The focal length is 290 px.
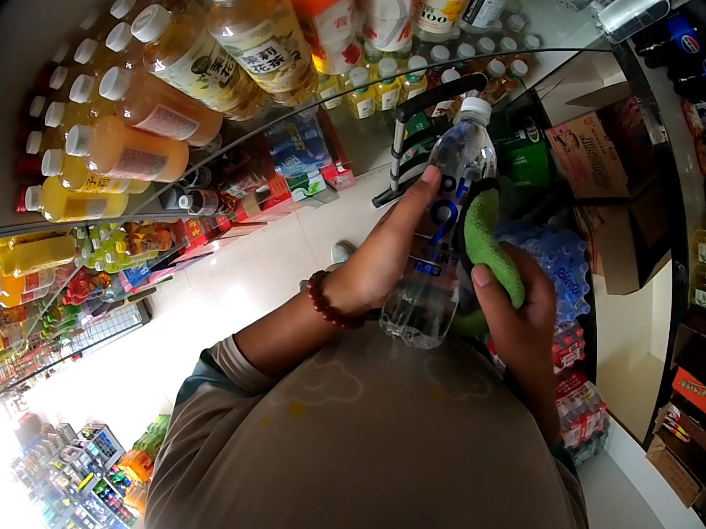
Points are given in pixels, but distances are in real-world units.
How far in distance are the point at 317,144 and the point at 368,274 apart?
674 millimetres

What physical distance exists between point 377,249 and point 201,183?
57.7 cm

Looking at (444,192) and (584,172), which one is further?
(584,172)

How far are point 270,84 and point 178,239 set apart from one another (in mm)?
944

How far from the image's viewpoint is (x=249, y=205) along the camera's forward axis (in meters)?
0.95

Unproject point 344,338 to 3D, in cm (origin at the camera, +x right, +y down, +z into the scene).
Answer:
(-1.0, 8.1, 30.9)

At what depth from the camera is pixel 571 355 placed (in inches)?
33.58

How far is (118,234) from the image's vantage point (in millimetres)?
642

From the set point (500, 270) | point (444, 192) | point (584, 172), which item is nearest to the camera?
point (500, 270)

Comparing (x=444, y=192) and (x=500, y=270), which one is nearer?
(x=500, y=270)

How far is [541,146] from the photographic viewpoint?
0.91m

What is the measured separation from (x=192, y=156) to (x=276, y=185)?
38.2 centimetres

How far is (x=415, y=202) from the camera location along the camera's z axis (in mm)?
219

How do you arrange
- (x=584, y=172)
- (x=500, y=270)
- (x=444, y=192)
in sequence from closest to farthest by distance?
(x=500, y=270), (x=444, y=192), (x=584, y=172)

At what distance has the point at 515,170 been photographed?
1.15 m

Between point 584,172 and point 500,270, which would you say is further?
point 584,172

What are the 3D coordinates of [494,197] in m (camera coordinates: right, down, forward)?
(0.119, -0.057, 0.218)

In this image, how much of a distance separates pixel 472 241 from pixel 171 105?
318 mm

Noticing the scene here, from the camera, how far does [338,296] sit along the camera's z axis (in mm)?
255

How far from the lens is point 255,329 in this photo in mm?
315

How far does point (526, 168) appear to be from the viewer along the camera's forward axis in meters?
1.06

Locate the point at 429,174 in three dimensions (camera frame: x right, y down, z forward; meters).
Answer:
(0.062, -0.073, 0.220)

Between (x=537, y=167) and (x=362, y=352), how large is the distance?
1148mm
